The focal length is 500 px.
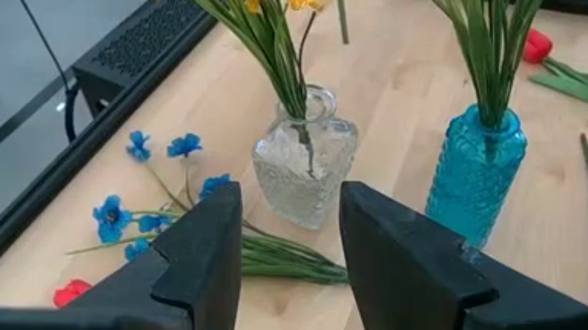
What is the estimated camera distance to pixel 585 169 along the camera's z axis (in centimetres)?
50.3

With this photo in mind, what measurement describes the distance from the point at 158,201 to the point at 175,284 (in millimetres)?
433

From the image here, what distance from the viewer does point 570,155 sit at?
0.516 metres

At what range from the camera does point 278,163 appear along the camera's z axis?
1.281ft

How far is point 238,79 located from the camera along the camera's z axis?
1.998 feet

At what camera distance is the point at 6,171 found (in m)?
1.682

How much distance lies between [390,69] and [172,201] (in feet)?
1.022

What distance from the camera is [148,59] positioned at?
1148 mm

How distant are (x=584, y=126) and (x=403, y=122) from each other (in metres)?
0.183

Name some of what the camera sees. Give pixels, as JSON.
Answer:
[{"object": "clear vase", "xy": [304, 169]}]

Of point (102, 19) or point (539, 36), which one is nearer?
point (539, 36)

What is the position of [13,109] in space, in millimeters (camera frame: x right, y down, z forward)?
(-1156, -224, 1924)

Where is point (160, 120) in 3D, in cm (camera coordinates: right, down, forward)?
(-15.5, -5.1, 56.0)

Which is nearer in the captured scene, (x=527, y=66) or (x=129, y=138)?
(x=129, y=138)

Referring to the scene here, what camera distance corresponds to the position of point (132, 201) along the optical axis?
47.9 centimetres

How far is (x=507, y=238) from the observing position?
451 millimetres

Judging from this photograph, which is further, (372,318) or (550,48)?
(550,48)

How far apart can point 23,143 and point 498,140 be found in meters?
1.844
